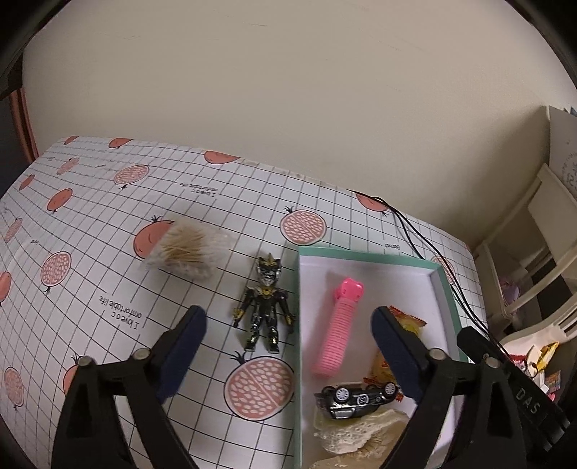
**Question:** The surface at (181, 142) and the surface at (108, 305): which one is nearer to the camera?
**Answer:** The surface at (108, 305).

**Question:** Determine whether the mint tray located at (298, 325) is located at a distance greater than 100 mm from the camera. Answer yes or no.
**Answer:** Yes.

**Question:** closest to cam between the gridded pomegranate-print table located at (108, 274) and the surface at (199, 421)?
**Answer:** The surface at (199, 421).

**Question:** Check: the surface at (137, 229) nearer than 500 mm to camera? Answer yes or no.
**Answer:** Yes.

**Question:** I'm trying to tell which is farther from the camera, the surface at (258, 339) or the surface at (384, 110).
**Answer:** The surface at (384, 110).

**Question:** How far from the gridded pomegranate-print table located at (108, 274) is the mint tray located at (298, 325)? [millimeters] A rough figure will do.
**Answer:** 234 mm.

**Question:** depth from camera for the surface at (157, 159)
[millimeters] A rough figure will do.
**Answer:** 350 mm.

